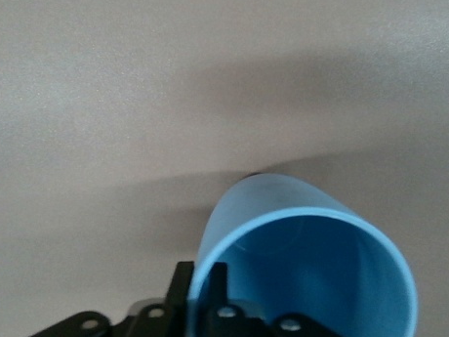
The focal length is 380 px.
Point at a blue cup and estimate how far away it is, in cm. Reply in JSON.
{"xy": [298, 252], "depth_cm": 22.1}
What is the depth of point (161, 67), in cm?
20.7
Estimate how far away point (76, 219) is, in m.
0.221
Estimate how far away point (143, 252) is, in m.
0.225
